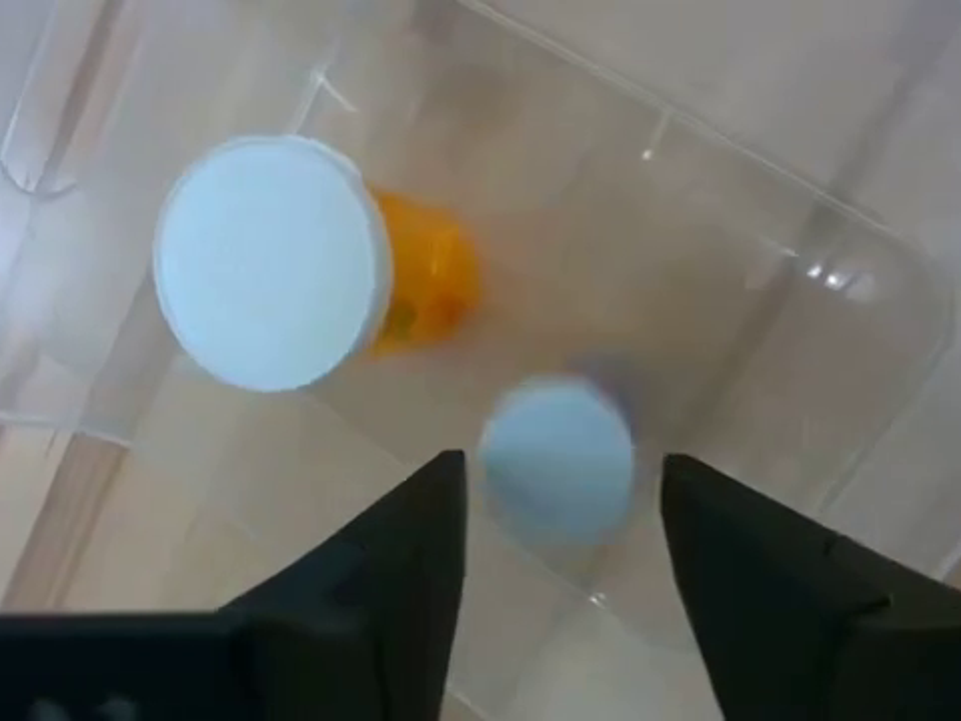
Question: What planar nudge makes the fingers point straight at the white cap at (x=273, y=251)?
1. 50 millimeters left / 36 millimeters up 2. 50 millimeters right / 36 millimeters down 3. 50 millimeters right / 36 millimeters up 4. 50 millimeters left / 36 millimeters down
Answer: 1.

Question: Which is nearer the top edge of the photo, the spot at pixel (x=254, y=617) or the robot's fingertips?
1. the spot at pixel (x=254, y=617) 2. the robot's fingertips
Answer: 2.

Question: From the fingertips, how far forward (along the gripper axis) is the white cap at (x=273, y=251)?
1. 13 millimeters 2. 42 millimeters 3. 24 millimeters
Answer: 1.

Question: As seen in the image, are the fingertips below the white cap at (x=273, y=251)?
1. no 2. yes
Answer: 2.

